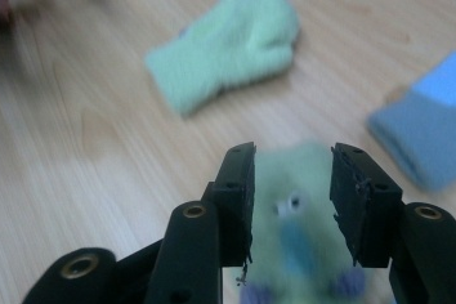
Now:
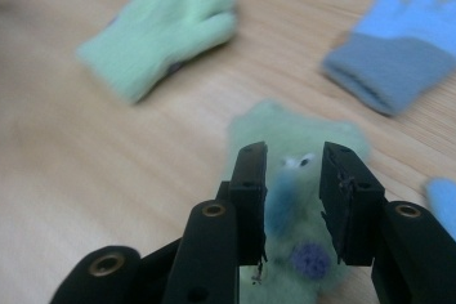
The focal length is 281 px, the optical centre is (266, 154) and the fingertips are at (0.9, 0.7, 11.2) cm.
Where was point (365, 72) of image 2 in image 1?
[408, 143]
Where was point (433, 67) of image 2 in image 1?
out of view
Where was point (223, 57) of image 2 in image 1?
[275, 87]
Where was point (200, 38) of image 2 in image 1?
[253, 65]
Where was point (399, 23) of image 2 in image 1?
out of view
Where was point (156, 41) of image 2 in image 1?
[215, 61]
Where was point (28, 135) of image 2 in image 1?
[90, 126]
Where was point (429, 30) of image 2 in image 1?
out of view
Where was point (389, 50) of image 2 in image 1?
[444, 121]
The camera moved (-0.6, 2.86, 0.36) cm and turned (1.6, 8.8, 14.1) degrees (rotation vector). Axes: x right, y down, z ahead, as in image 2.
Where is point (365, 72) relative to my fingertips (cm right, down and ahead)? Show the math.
In image 1: (408, 143)
Lens distortion: small
With the camera's turn undone = (408, 143) rotated by (-1.6, -8.8, -14.1) degrees = (352, 124)
Disparity in y = 124 − 72 = 52 px
Pixels from centre = 124 − 154 = -30 px
Depth = (focal length × move down − pixels from centre × move ahead) ÷ disparity = (281 × 2.86 − (-30) × 0.36) ÷ 52 = (803.66 − (-10.8)) ÷ 52 = 814.46 ÷ 52 = 15.7 cm
Right of the camera = (x − centre x) × depth ÷ focal length = (365 − 266) × 15.7 ÷ 281 = 5.5 cm
Down from the camera = (y − centre y) × depth ÷ focal length = (72 − 154) × 15.7 ÷ 281 = -4.6 cm
From the fingertips = (right, down, depth) − fingertips = (5.5, -4.6, 15.7) − (0.9, 0.7, 11.2) = (4.6, -5.3, 4.5) cm
Between the fingers? no
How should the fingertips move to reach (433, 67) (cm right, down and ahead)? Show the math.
In image 1: out of view, so can't triangulate
Estimated depth ≈ 17.0 cm
Right of the camera = (x − centre x) × depth ÷ focal length = (433 − 266) × 17.0 ÷ 281 = 10.1 cm
Down from the camera = (y − centre y) × depth ÷ focal length = (67 − 154) × 17.0 ÷ 281 = -5.3 cm
From the fingertips = (right, down, depth) − fingertips = (10.1, -5.3, 17.0) − (0.9, 0.7, 11.2) = (9.2, -6.0, 5.8) cm
Between the fingers? no
